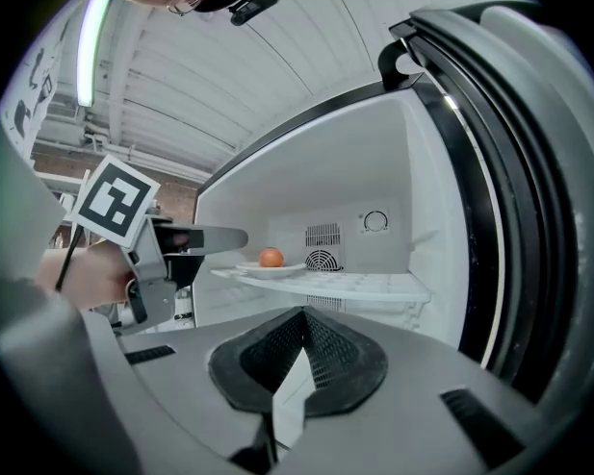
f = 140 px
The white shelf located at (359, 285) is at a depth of 139 mm.
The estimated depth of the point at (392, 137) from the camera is 105 mm.
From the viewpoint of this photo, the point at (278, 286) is 159 mm away.
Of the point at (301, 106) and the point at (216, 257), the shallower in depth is the point at (216, 257).
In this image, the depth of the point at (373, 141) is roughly 119 mm.
